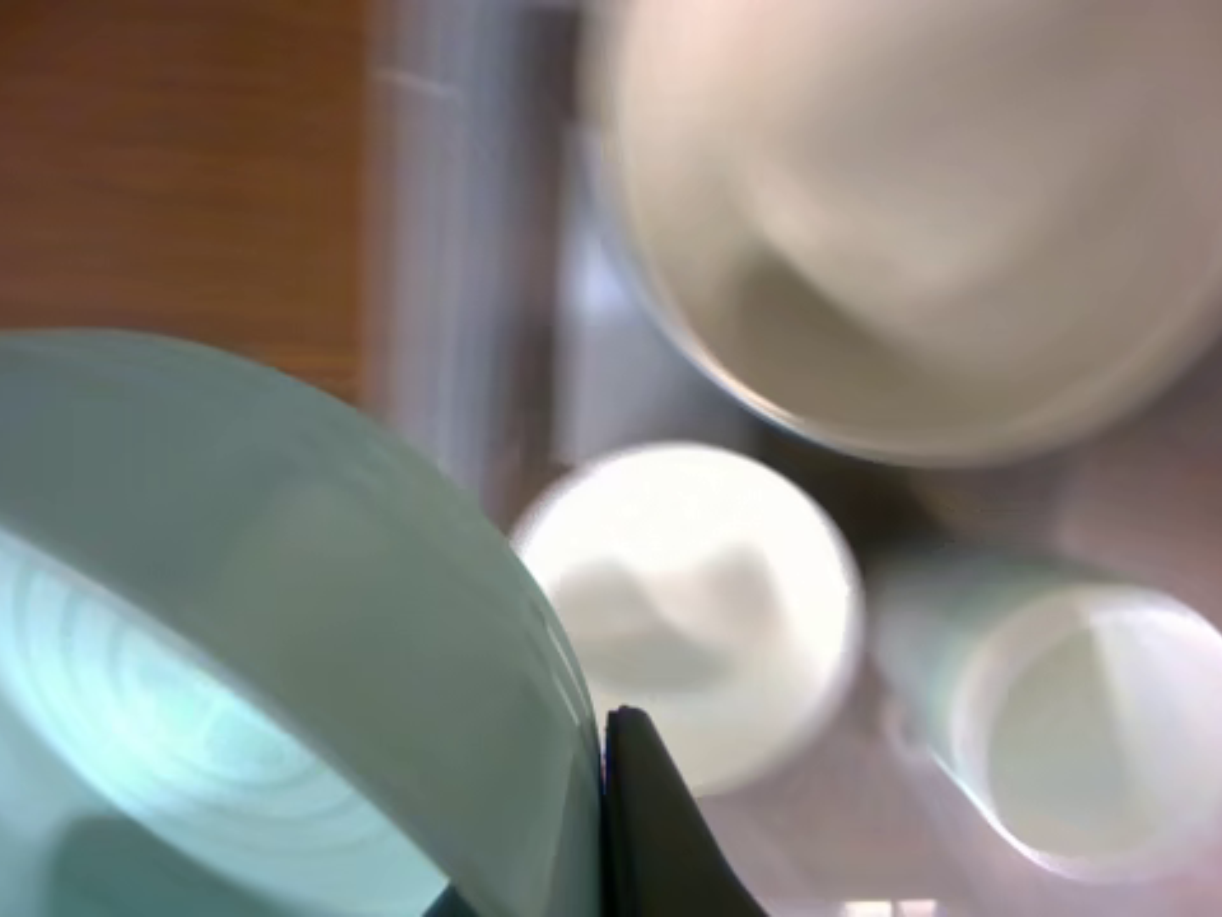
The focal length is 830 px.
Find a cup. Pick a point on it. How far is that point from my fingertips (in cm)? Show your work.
Where the fingertips would meet: at (594, 754), depth ≈ 9.5 cm
Cup: at (1078, 701), depth ≈ 22.0 cm
Forward = object depth - fingertip depth = 22.0 - 9.5 = 12.5 cm
Right of the fingertips ≈ 12.8 cm
Down from the fingertips ≈ 3.1 cm
Straight-line distance = sqrt(forward^2 + right^2 + down^2) = sqrt(12.5^2 + 12.8^2 + 3.1^2) = 18.2 cm
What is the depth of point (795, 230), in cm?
29.4
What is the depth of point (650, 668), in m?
0.338
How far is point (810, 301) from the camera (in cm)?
30.1
